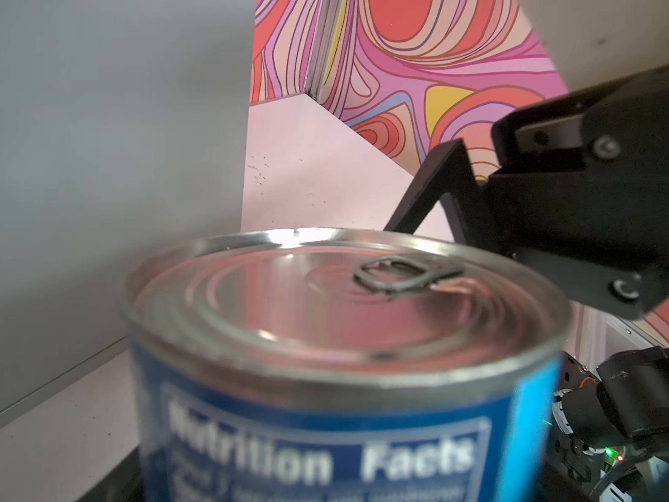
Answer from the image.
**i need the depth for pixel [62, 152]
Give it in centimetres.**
I'd estimate 13.8 centimetres.

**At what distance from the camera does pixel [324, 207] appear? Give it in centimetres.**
49.9 centimetres from the camera.

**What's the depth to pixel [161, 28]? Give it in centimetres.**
About 13.4 centimetres from the camera.

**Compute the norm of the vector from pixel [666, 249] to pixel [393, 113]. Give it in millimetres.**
It comes to 666 millimetres.

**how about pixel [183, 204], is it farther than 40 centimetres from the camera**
no

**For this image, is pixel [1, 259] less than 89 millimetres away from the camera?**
no

